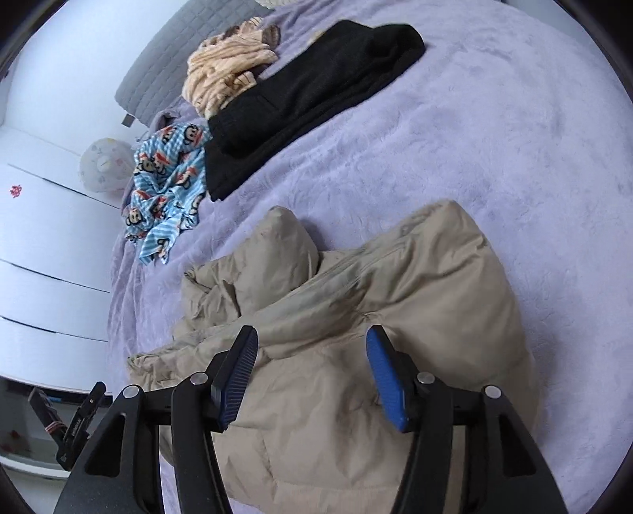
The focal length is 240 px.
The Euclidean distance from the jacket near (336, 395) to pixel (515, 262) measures 17.6 cm.
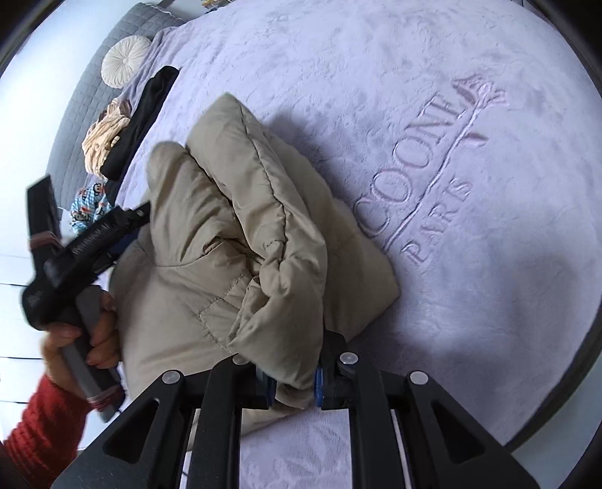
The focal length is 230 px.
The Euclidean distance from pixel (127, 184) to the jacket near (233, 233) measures 61.8 cm.
